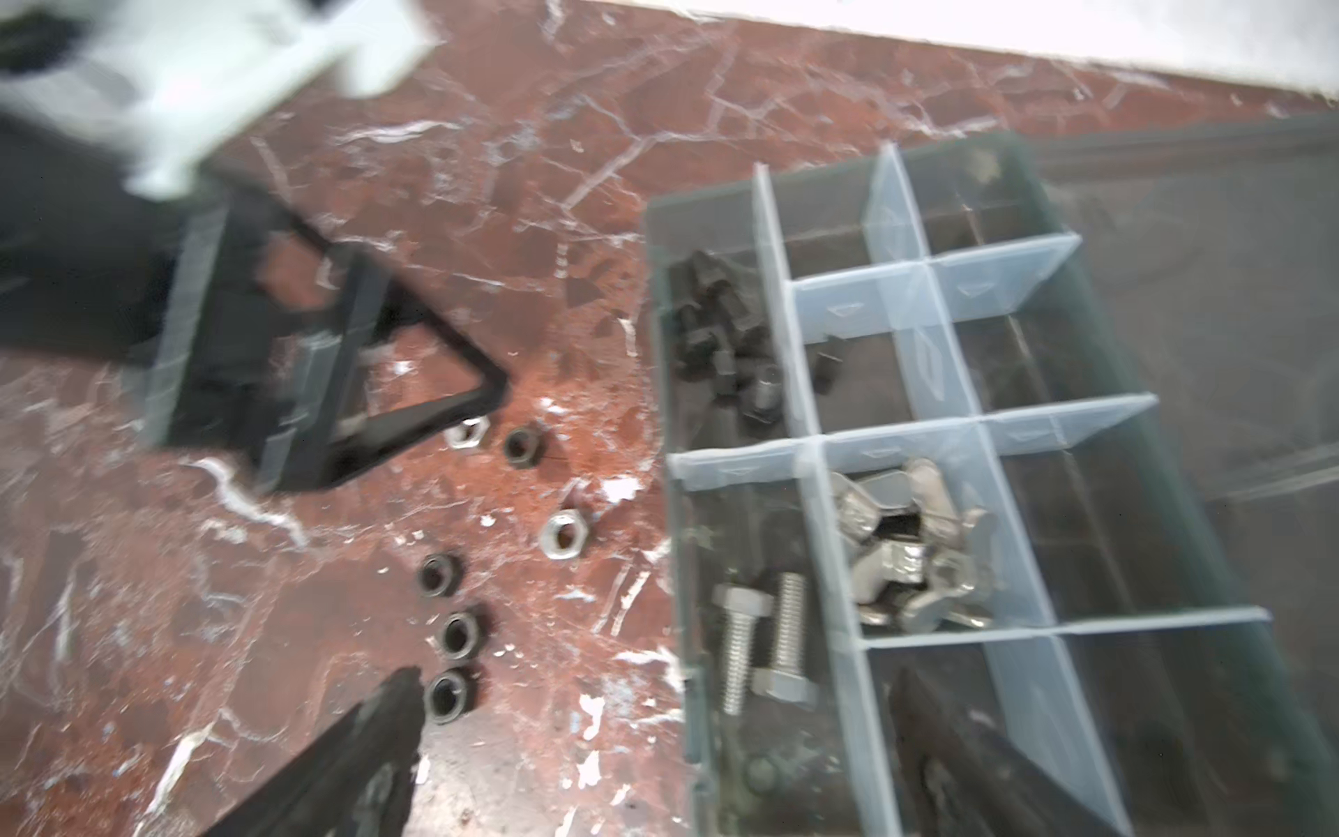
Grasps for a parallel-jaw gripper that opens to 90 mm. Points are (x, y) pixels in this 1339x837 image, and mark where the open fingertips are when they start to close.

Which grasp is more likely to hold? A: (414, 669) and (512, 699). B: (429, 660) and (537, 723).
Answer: A

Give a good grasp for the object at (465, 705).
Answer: [[424, 709], [495, 676]]

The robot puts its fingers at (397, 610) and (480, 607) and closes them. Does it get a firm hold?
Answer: No

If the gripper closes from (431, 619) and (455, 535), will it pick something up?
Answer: Yes

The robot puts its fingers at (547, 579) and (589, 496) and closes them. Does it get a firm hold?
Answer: Yes

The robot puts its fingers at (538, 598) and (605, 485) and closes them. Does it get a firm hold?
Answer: Yes

